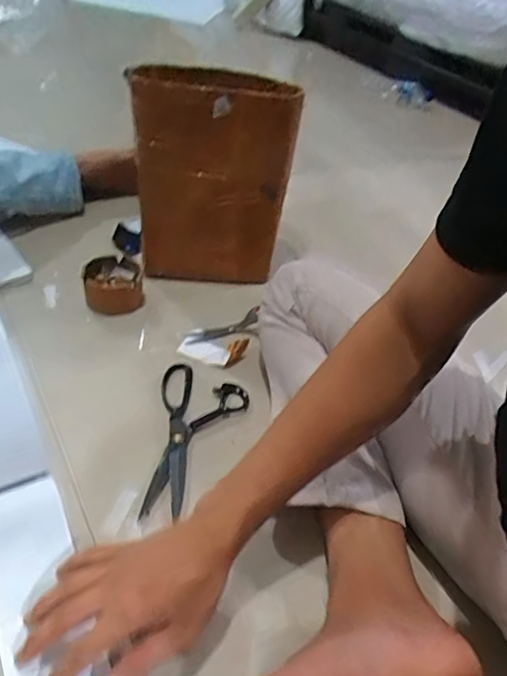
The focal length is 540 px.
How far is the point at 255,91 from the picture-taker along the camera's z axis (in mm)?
679

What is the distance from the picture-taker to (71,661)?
15.50 inches

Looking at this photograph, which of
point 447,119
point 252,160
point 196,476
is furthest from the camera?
point 447,119

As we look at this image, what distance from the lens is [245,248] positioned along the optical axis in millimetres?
800

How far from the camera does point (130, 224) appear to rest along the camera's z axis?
0.881m

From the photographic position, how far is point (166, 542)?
0.422m

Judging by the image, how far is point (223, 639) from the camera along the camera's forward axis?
1.486 ft

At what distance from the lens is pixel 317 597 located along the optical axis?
490 mm

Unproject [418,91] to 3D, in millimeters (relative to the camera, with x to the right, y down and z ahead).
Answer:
(519, -775, 1684)

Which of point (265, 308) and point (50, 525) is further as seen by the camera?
point (265, 308)

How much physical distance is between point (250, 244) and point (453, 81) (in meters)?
1.264

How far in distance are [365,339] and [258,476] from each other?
142 mm

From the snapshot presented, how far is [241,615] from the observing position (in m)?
0.469

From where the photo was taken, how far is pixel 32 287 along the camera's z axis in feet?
2.459

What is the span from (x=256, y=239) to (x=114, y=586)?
0.525 metres

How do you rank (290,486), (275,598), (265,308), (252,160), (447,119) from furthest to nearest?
(447,119) > (252,160) > (265,308) > (275,598) > (290,486)

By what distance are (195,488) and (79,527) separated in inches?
4.74

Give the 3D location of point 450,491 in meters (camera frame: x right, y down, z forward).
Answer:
(0.174, 0.135, 0.473)

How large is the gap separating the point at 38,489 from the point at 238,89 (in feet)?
1.689

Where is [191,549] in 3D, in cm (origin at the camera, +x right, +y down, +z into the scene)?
(-4.7, 16.0, 40.7)

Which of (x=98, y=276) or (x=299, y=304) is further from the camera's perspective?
(x=98, y=276)

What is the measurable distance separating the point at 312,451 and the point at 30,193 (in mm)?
622

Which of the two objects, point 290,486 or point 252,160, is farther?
point 252,160
